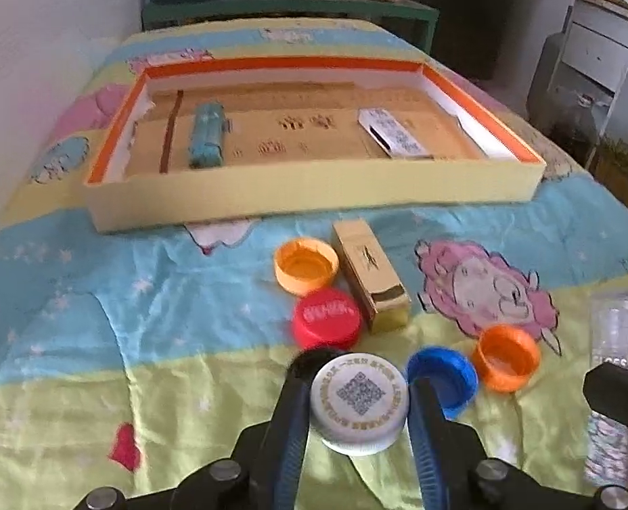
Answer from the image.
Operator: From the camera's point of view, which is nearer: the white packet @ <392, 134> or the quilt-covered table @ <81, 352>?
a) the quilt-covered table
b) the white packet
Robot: a
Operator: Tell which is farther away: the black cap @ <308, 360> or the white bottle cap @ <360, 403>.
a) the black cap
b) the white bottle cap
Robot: a
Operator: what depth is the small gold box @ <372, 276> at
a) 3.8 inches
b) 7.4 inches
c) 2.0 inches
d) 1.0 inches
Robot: b
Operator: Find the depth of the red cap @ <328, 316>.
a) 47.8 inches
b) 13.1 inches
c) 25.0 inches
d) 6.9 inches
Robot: d
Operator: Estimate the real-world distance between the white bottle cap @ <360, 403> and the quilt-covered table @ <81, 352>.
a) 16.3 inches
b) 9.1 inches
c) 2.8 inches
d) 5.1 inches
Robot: d
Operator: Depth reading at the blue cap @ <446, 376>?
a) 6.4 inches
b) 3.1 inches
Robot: a
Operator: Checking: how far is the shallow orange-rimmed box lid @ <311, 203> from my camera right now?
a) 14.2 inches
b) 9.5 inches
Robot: b
